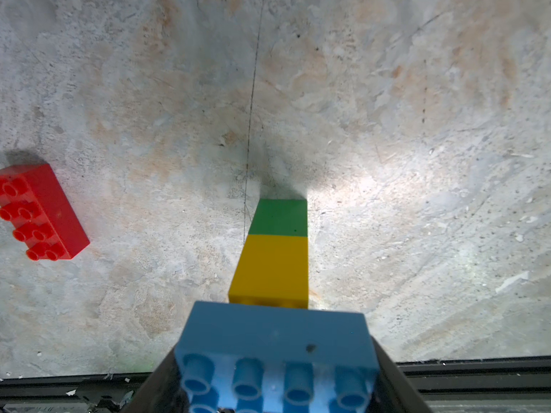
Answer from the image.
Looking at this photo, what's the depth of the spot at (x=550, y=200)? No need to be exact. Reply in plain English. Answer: The spot at (x=550, y=200) has a depth from the camera of 137 millimeters.
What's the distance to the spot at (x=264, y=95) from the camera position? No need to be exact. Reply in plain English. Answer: From where the picture was taken, the spot at (x=264, y=95) is about 129 millimeters away.
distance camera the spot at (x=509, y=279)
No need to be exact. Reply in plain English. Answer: The photo places the spot at (x=509, y=279) at a depth of 165 millimeters.
